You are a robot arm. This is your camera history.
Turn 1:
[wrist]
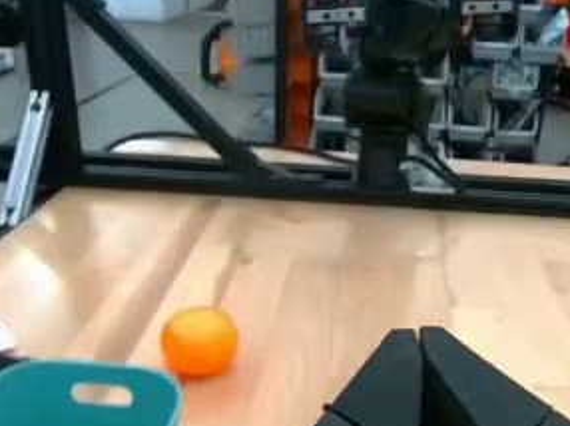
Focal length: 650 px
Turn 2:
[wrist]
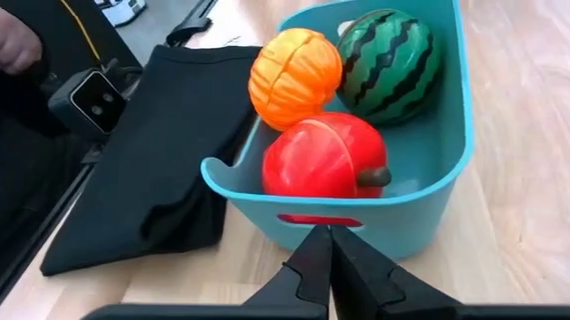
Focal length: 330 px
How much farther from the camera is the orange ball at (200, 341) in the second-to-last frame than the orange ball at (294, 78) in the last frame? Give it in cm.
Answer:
26.8 cm
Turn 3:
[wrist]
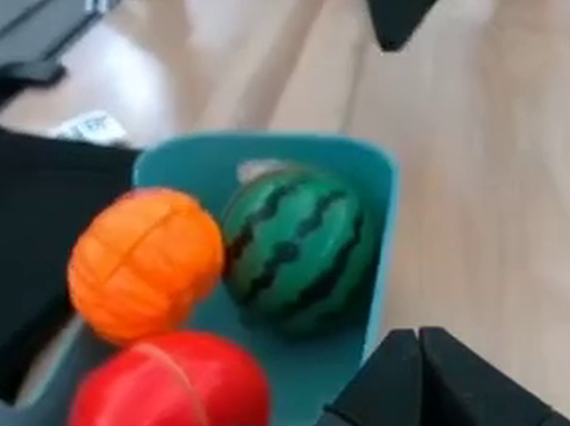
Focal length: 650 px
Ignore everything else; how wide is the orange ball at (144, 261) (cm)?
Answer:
5.1 cm
